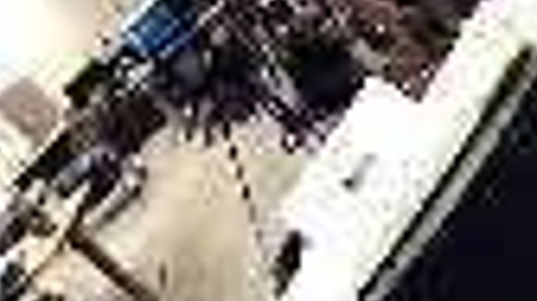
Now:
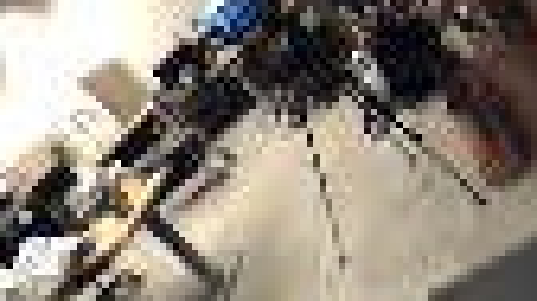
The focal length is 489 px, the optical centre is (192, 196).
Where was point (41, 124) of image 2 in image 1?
out of view
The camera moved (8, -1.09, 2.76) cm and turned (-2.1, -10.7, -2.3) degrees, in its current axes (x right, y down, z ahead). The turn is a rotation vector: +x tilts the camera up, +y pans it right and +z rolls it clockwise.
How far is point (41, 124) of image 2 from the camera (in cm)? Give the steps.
Same point in image 1: out of view, so can't triangulate
Depth by eye ≈ 646.5 cm
